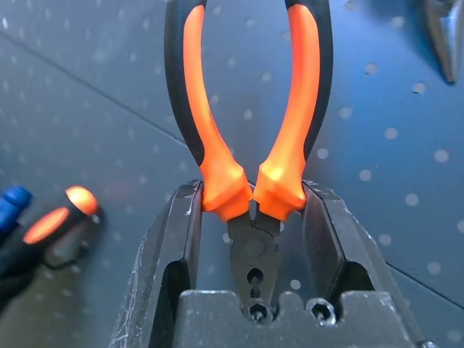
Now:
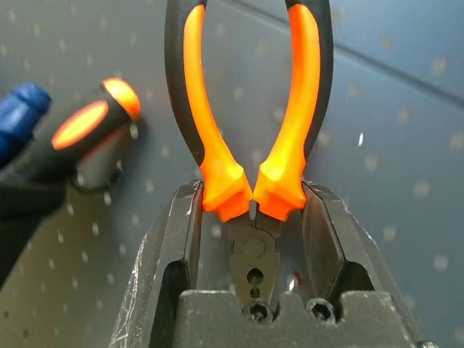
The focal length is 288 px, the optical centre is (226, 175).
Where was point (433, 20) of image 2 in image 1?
hidden
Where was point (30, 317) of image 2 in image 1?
out of view
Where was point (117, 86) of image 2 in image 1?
[77, 193]
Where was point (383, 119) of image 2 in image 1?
hidden
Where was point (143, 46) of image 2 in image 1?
[105, 153]
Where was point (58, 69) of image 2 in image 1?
[45, 163]
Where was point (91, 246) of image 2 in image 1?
[63, 306]
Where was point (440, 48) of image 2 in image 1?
hidden
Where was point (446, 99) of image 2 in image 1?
hidden
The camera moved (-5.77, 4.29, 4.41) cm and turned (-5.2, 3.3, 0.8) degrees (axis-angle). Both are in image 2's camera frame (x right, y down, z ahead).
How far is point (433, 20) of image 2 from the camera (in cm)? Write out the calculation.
In image 1: hidden, so can't triangulate
Estimated depth ≈ 12.4 cm
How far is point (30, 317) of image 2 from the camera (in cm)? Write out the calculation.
In image 1: out of view, so can't triangulate
Estimated depth ≈ 23.6 cm
